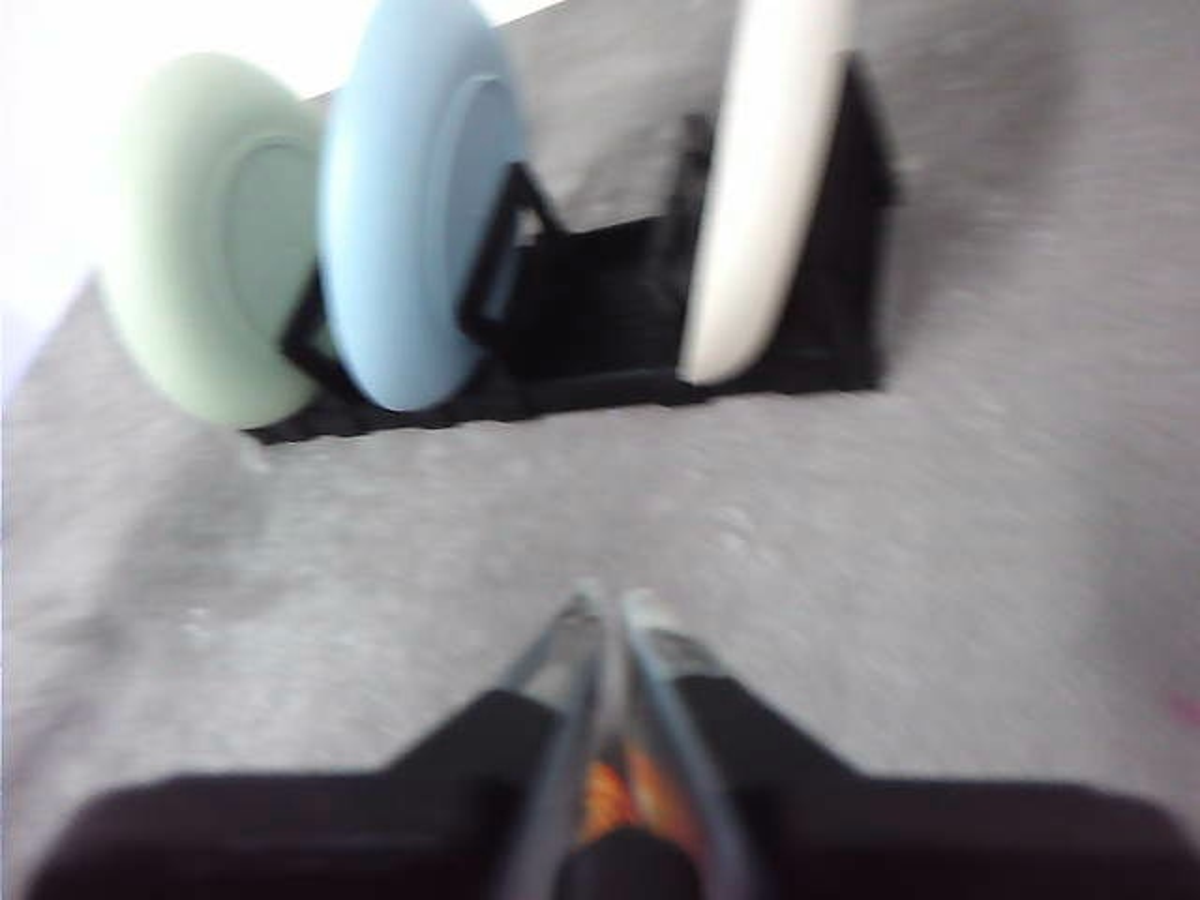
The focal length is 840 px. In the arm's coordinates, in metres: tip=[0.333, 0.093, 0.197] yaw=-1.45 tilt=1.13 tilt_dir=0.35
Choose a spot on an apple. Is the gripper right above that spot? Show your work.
Apple: pixel (617, 797)
Spot straight below the gripper: (866, 891)
Gap right in the picture: about -0.085 m
Gap up in the picture: about 0.040 m
Picture right, in the arm's axes = (cos(yaw), sin(yaw)) = (cos(-1.45), sin(-1.45)) = (0.121, -0.993)
Picture up, in the arm's axes = (-sin(yaw), cos(yaw)) = (0.993, 0.121)
Move = gap right * picture right + gap up * picture up = -0.085 * (0.121, -0.993) + 0.040 * (0.993, 0.121) = (0.029, 0.089) m
Goal = tip + move = (0.333, 0.093) + (0.029, 0.089) = (0.362, 0.182) m
Length of the move = sqrt(0.029^2 + 0.089^2) = 0.094 m
Lined up (within 0.02 m)? 0.094 >= 0.02, so no
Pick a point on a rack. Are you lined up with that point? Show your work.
Rack: pixel (600, 302)
Spot straight below the gripper: (866, 891)
Gap right in the picture: about -0.084 m
Gap up in the picture: about 0.296 m
Picture right, in the arm's axes = (cos(yaw), sin(yaw)) = (cos(-1.45), sin(-1.45)) = (0.121, -0.993)
Picture up, in the arm's axes = (-sin(yaw), cos(yaw)) = (0.993, 0.121)
Move = gap right * picture right + gap up * picture up = -0.084 * (0.121, -0.993) + 0.296 * (0.993, 0.121) = (0.284, 0.119) m
Goal = tip + move = (0.333, 0.093) + (0.284, 0.119) = (0.617, 0.212) m
Length of the move = sqrt(0.284^2 + 0.119^2) = 0.308 m
Lined up (within 0.02 m)? 0.308 >= 0.02, so no
